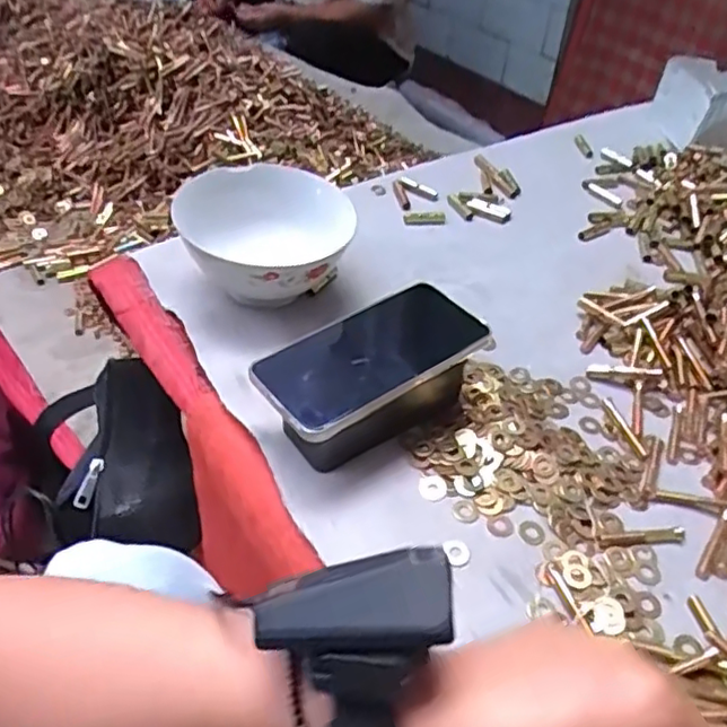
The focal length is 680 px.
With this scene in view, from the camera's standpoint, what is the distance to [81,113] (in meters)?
1.08

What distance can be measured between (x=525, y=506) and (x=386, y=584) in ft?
0.76

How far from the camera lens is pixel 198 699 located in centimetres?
25.1

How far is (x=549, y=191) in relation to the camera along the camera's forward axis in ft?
2.49

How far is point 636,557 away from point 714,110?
0.61 metres

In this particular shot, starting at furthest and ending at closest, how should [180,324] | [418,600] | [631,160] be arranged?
[631,160], [180,324], [418,600]

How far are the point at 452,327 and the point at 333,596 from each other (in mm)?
273

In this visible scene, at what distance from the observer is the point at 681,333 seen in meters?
0.57

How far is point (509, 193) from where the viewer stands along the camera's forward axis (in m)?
0.75

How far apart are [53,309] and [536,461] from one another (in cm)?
65.7

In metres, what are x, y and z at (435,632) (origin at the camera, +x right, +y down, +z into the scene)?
(0.025, 0.092, 0.232)

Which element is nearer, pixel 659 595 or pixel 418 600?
pixel 418 600

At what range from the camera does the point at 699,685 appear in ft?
1.19

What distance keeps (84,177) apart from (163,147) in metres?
0.17

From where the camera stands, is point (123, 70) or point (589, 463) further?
point (123, 70)

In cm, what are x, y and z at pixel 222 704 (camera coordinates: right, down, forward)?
(-5.2, 12.6, 25.0)

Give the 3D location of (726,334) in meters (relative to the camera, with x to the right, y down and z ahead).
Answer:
(0.290, -0.023, 0.542)

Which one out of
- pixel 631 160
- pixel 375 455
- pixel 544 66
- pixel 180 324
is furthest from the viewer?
pixel 544 66

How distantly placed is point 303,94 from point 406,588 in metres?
1.07

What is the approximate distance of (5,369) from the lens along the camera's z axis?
806mm

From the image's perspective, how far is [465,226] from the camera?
2.305 feet

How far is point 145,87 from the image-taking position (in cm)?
103.8

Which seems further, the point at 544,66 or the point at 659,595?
the point at 544,66
